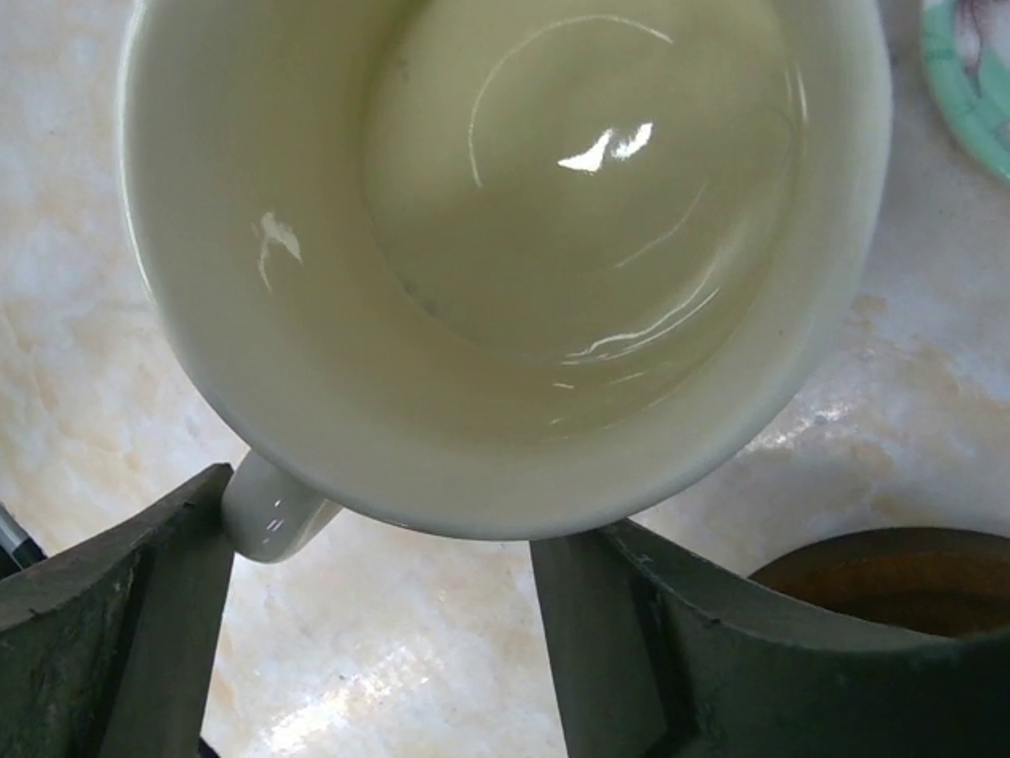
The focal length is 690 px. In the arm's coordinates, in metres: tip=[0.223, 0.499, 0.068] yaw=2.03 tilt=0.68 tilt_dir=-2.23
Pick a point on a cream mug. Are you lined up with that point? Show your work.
Cream mug: pixel (493, 231)
Going straight down, the gripper lands at: (383, 474)
Error right in the picture ≈ 0.015 m
Error up in the picture ≈ 0.050 m
Picture right, in the arm's axes = (cos(yaw), sin(yaw)) = (cos(2.03), sin(2.03)) = (-0.443, 0.896)
Picture up, in the arm's axes = (-sin(yaw), cos(yaw)) = (-0.896, -0.443)
Move = error right × picture right + error up × picture up = 0.015 × (-0.443, 0.896) + 0.050 × (-0.896, -0.443) = (-0.051, -0.009) m
New position = tip + move = (0.223, 0.499) + (-0.051, -0.009) = (0.172, 0.490) m
Length of the move = √((-0.051)² + (-0.009)²) = 0.052 m
Lined up (within 0.02 m)? 0.052 ≥ 0.02, so no
